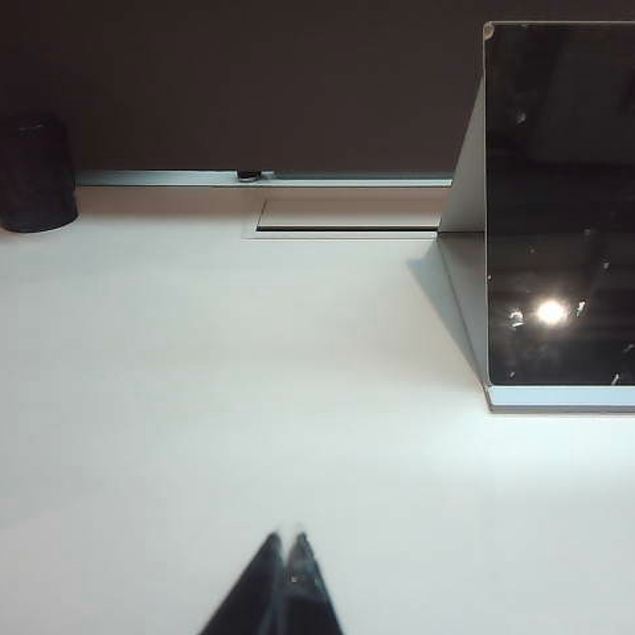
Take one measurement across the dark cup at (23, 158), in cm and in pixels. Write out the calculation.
Physical size ≈ 10.5 cm
Opposite edges: (16, 115), (36, 230)
Size in the image = √((36 − 16)² + (230 − 115)²) = 117 px
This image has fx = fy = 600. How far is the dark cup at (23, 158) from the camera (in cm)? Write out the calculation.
Depth = focal length × physical size ÷ size in the image = 600 × 10.5 ÷ 117 = 53.8 cm
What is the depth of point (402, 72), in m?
0.61
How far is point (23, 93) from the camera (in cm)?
61.4
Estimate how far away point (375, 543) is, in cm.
27.3
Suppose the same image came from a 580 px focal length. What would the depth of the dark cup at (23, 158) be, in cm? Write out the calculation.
Depth = focal length × physical size ÷ size in the image = 580 × 10.5 ÷ 117 = 52.1 cm
